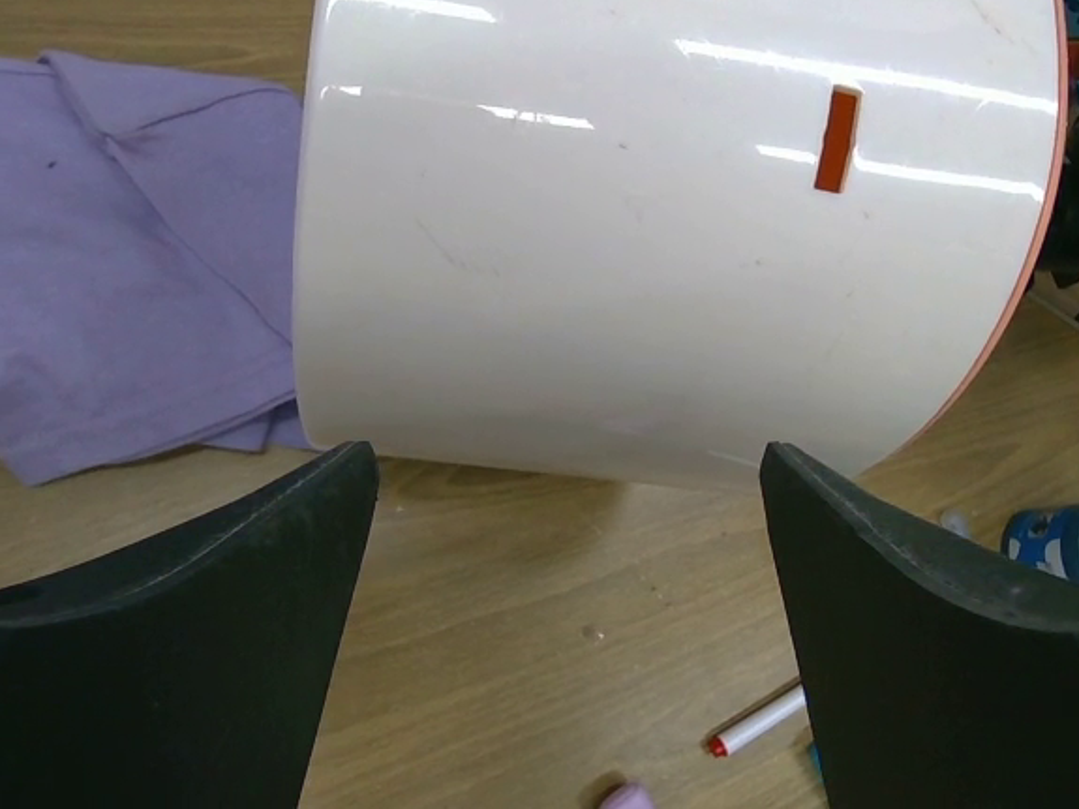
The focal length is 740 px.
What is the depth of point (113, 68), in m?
0.314
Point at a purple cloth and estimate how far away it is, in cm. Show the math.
Position in the image: (145, 181)
Edges: (142, 68), (149, 455)
Apparent size = √((149 - 142)² + (455 - 68)²) = 387 px
Actual size ≈ 16.7 cm
Depth = focal length · actual size / apparent size = 740 · 16.7 / 387 = 31.9 cm
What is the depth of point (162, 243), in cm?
30.3
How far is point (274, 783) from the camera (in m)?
0.104
